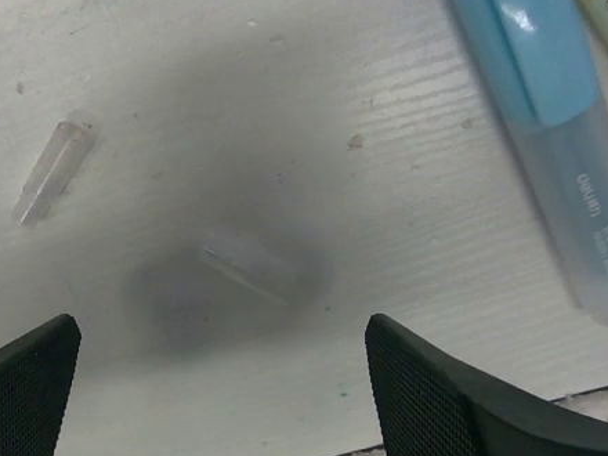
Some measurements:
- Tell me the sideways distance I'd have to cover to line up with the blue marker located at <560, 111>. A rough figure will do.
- 3 inches right
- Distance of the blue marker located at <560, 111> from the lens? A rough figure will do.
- Around 5 inches
